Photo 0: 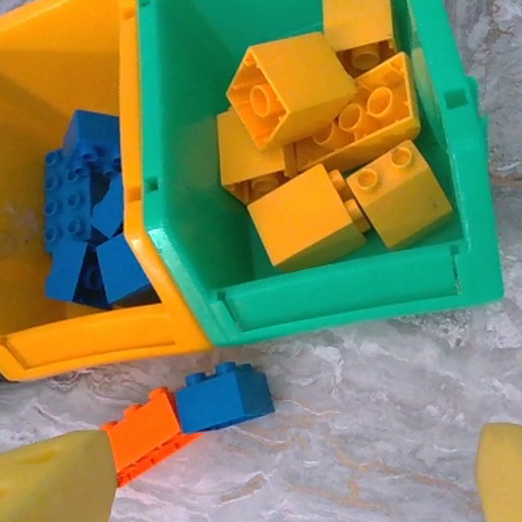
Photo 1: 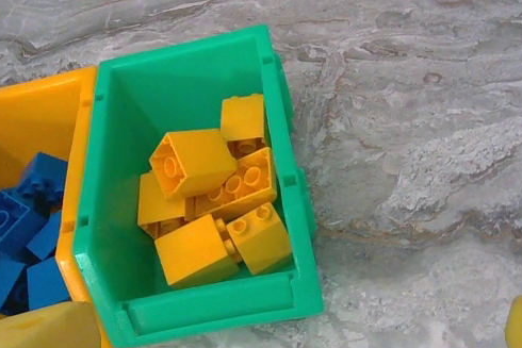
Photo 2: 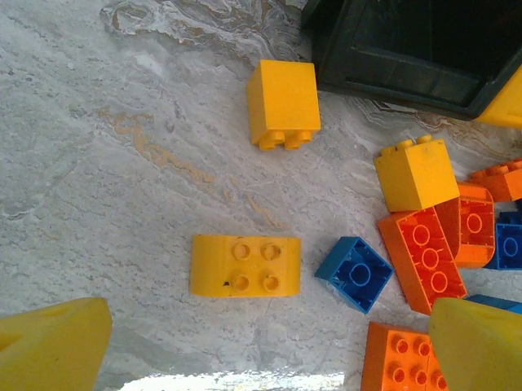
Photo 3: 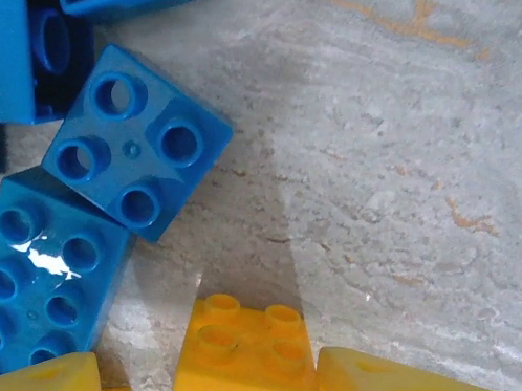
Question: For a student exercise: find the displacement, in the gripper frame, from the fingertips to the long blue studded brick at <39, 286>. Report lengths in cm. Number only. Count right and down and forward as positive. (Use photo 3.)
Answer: (-4.1, -1.3, +1.4)

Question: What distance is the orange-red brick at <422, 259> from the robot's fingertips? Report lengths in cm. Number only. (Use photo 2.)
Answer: 14.3

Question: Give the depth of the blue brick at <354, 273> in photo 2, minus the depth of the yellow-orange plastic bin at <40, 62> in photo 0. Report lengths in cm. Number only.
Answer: -8.7

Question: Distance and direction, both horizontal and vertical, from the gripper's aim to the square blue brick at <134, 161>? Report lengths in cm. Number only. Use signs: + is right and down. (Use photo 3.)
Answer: (-1.6, -4.5)

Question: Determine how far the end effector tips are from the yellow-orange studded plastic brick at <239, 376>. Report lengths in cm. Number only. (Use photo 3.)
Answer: 0.9

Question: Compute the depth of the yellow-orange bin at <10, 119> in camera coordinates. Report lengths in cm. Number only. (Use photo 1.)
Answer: 30.0

